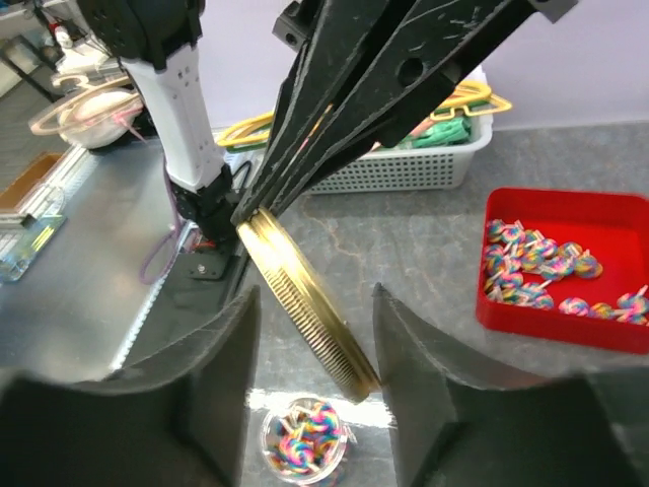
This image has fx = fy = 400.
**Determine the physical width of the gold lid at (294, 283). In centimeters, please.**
Maybe 1.3 cm.

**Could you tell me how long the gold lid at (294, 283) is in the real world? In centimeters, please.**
Approximately 7.2 cm.

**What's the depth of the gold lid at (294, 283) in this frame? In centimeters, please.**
It's 11.9 cm away.

